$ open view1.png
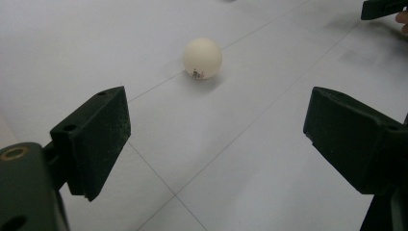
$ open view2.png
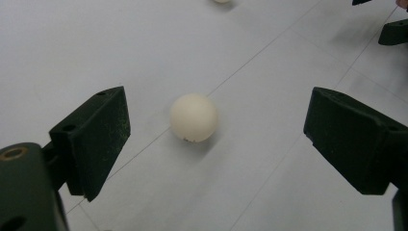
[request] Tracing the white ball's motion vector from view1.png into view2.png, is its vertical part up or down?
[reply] Down.
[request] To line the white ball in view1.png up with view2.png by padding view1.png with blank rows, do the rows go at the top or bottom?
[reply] Top.
